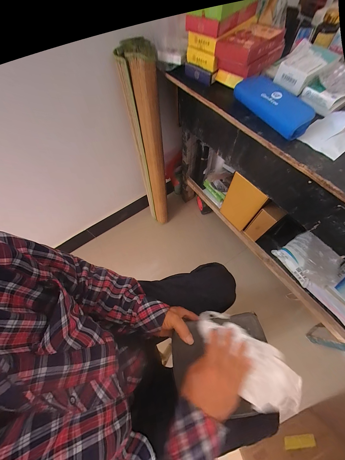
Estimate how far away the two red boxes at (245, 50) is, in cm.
40.6
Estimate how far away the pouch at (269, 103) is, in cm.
37.0
